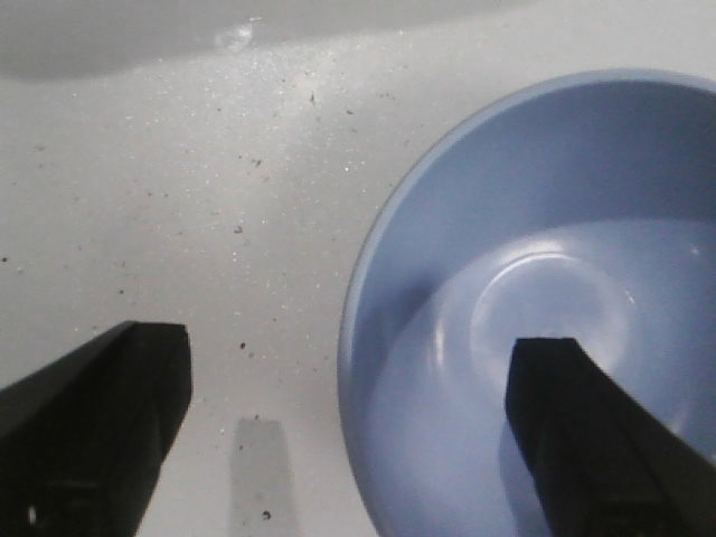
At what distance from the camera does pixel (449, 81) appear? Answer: 0.185m.
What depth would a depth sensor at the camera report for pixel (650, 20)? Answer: 0.187m.
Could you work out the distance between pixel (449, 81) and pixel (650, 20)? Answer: 0.072m.
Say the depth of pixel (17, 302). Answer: 0.177m.
